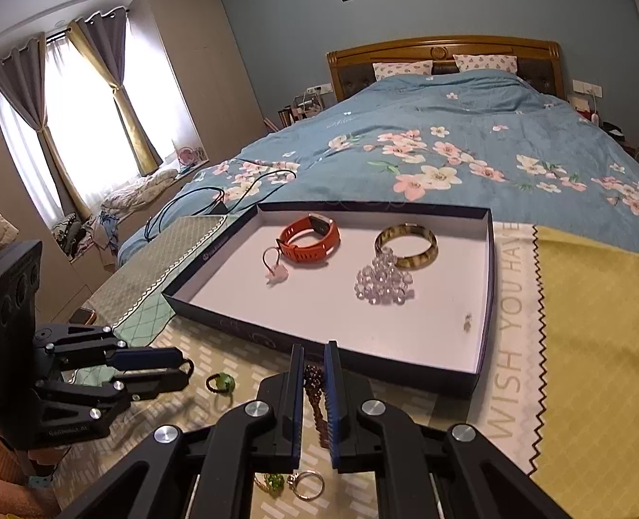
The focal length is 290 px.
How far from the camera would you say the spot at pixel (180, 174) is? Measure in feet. 7.2 ft
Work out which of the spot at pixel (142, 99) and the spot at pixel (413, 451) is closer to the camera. the spot at pixel (413, 451)
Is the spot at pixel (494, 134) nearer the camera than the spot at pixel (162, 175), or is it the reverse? the spot at pixel (494, 134)
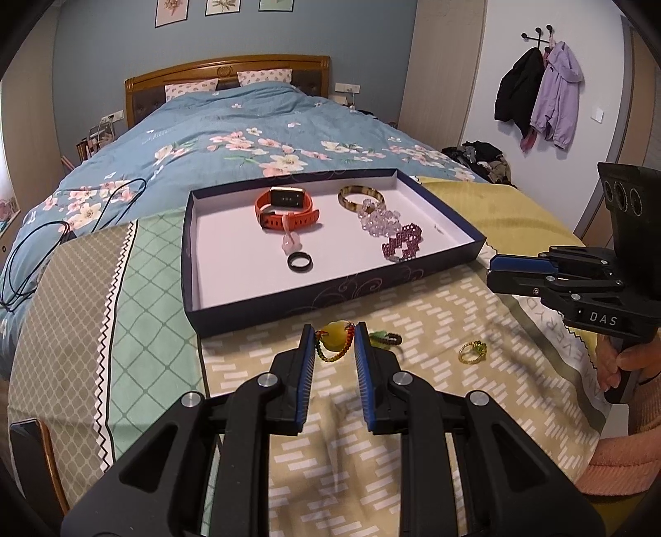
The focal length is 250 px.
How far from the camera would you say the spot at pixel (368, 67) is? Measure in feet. 6.2 ft
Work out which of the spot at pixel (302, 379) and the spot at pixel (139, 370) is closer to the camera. the spot at pixel (302, 379)
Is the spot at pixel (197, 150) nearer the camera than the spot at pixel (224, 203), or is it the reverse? the spot at pixel (224, 203)
